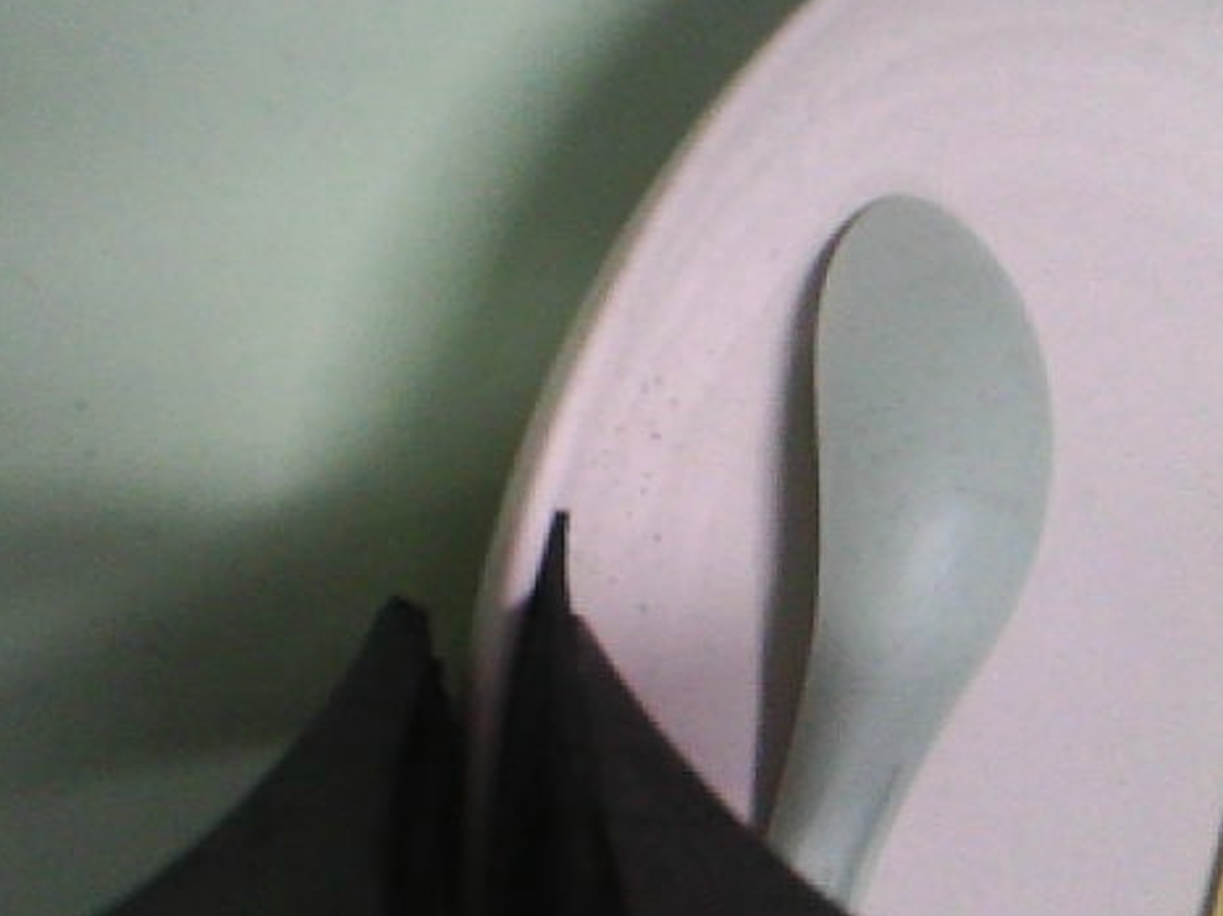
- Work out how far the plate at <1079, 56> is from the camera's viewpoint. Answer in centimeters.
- 18.5 cm.
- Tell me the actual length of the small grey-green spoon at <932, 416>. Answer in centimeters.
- 7.7 cm.
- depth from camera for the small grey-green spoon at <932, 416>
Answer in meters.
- 0.162 m.
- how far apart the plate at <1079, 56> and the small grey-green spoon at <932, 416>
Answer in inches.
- 2.5 in.
